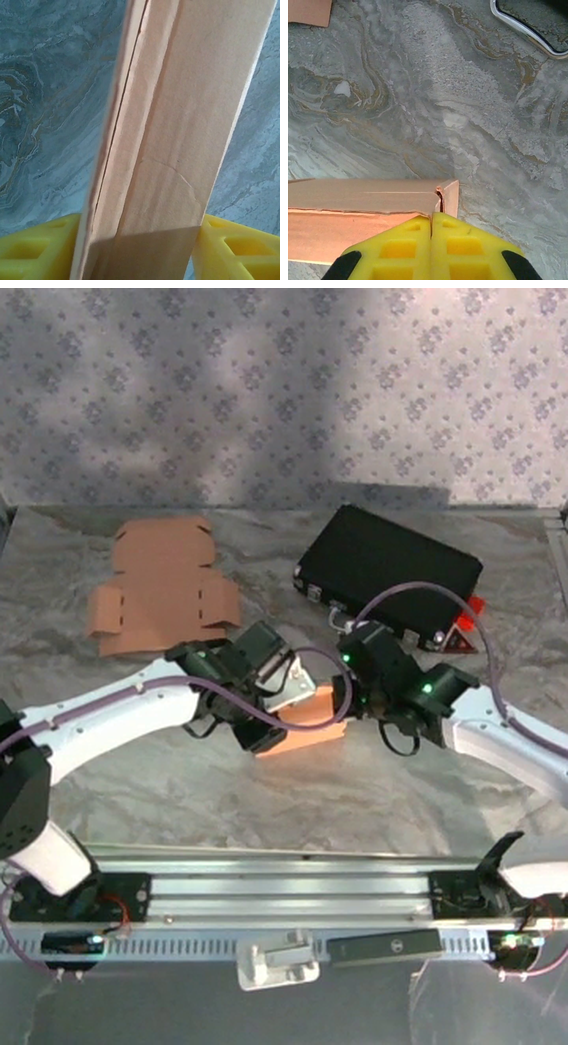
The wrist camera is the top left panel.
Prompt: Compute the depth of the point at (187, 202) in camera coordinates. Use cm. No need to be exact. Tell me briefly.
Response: The point at (187, 202) appears at a camera distance of 7 cm.

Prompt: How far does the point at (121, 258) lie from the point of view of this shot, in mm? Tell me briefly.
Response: The camera is separated from the point at (121, 258) by 71 mm.

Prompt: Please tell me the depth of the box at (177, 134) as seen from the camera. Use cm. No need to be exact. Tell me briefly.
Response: Relative to the camera, the box at (177, 134) sits at a depth of 7 cm.

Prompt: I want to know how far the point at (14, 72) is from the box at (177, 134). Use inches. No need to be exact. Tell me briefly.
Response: The Euclidean distance from the point at (14, 72) to the box at (177, 134) measures 6 in.

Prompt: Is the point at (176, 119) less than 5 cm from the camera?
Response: No

